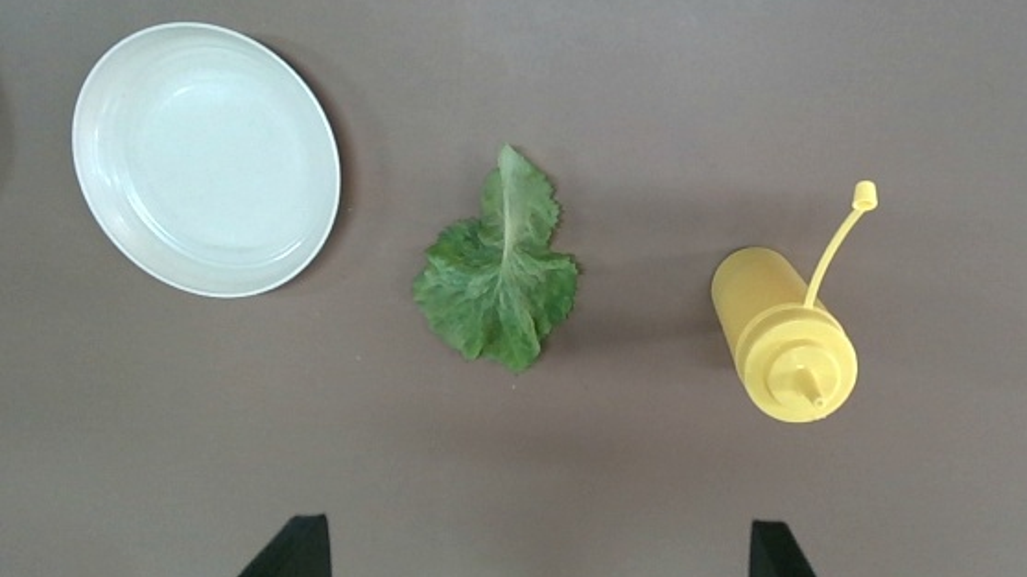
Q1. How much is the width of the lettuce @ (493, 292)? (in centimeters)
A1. 11 cm

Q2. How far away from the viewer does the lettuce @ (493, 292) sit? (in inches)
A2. 21 in

